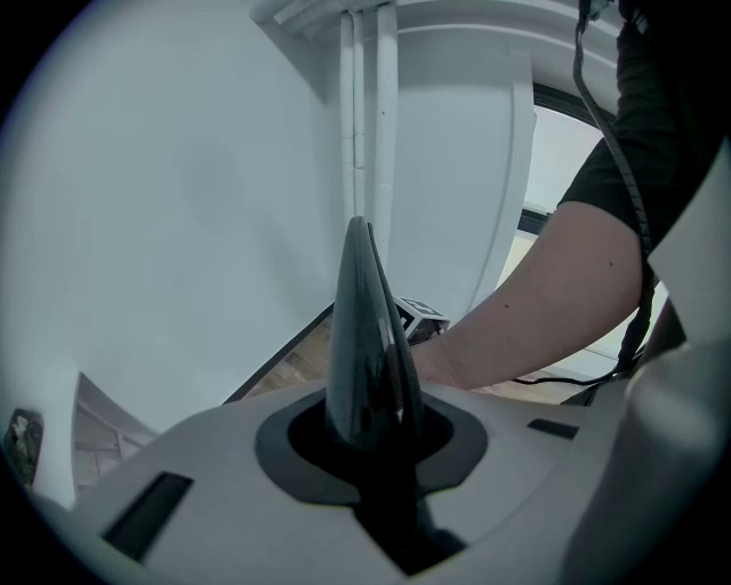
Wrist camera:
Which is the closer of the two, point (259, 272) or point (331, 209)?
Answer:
point (259, 272)
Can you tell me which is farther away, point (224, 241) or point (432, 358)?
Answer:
point (224, 241)
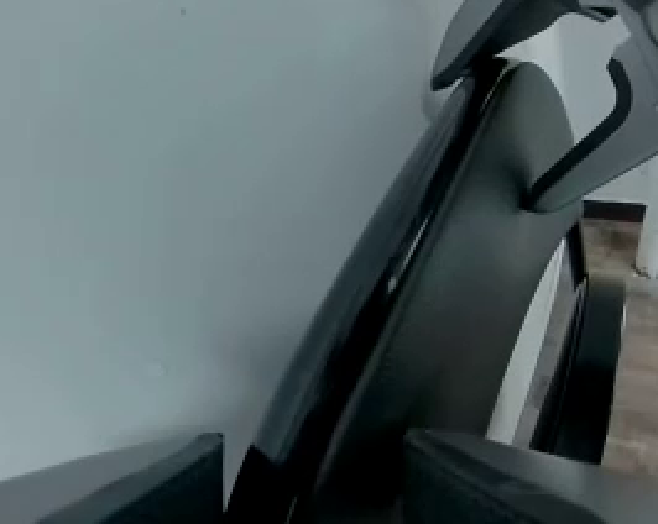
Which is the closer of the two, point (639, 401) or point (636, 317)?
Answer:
point (639, 401)
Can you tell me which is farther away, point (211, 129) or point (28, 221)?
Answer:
point (211, 129)
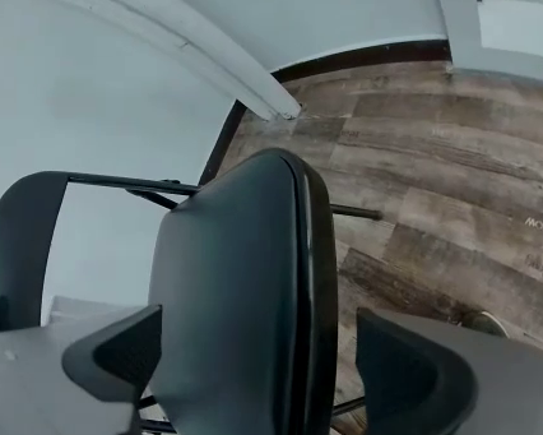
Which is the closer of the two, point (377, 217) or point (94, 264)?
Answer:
point (377, 217)
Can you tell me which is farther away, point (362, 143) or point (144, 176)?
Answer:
point (144, 176)
